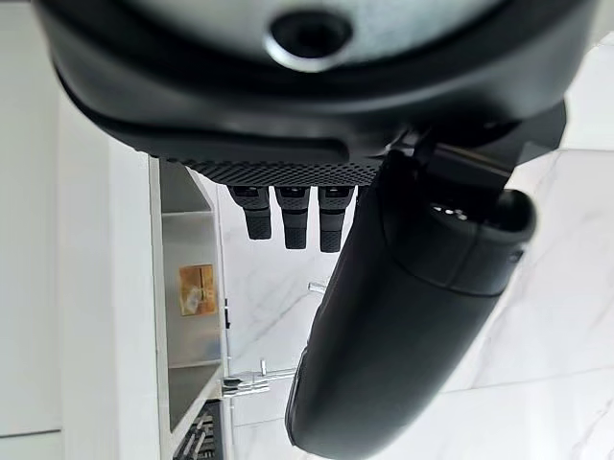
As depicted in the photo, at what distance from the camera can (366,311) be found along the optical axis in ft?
0.229

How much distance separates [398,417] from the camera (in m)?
0.078

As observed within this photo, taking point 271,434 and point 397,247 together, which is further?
point 271,434

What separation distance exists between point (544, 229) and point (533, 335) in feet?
0.994

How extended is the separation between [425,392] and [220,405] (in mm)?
617

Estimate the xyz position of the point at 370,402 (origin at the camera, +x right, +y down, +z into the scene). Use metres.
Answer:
(0.013, 0.042, 0.077)

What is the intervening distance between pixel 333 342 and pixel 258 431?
800 mm

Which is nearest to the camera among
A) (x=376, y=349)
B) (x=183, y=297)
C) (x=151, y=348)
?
(x=376, y=349)

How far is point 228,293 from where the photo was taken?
751 mm

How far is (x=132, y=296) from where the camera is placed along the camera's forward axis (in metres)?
0.261

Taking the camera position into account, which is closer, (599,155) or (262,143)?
(262,143)

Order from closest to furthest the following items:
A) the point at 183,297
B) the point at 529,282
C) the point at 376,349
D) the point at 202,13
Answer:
1. the point at 202,13
2. the point at 376,349
3. the point at 183,297
4. the point at 529,282

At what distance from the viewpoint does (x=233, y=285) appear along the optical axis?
757mm

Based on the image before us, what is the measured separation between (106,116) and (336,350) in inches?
2.98

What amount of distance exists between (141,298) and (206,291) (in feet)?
1.266

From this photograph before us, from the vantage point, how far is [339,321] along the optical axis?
74mm

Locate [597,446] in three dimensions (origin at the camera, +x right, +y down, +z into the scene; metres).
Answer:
(0.767, 0.568, 0.796)

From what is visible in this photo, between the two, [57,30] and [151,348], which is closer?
[57,30]

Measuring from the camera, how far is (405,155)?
0.065 meters

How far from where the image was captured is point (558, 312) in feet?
2.701

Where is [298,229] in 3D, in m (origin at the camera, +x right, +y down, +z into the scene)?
(-0.014, -0.008, 0.174)

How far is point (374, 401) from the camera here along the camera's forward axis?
7.6 cm
